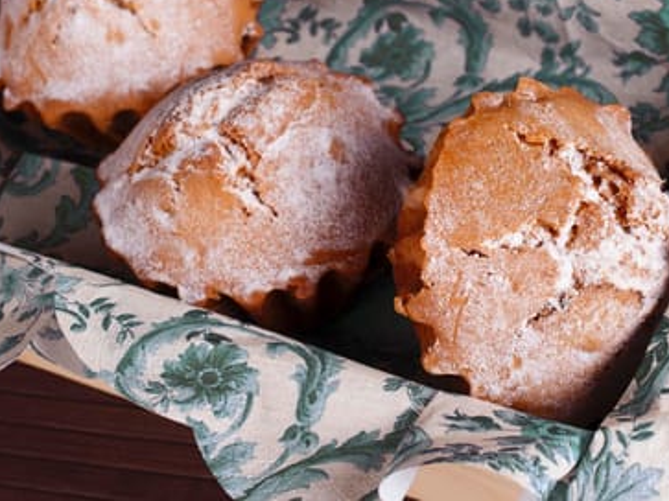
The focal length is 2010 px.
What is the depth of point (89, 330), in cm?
49.1
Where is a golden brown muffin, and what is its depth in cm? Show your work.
Location: (535, 253)
Edges: (535, 83), (539, 415)
Size in pixels = √((539 − 535)² + (415 − 83)²) = 332 px
True size ≈ 8.0 cm
Depth = focal length × true size ÷ size in pixels = 2010 × 8.0 ÷ 332 = 48.4 cm
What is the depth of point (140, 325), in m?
0.487
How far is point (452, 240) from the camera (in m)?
0.481
